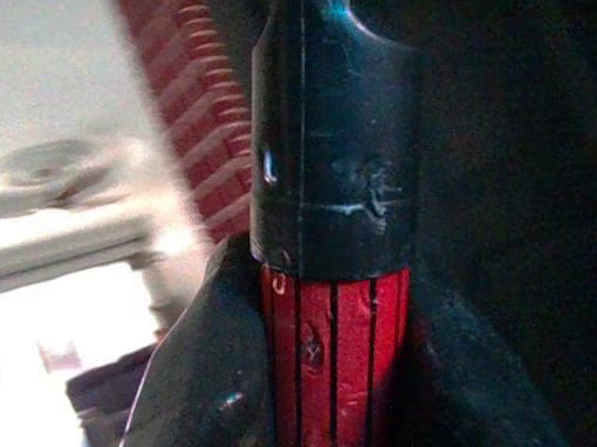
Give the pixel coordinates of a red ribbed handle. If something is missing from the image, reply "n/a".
column 334, row 352
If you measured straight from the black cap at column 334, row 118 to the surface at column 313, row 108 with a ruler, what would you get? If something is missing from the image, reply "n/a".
3 millimetres.
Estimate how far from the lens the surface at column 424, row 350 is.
61 millimetres.
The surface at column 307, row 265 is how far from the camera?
60 millimetres.
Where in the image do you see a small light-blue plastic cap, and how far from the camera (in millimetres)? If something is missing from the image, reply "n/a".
n/a
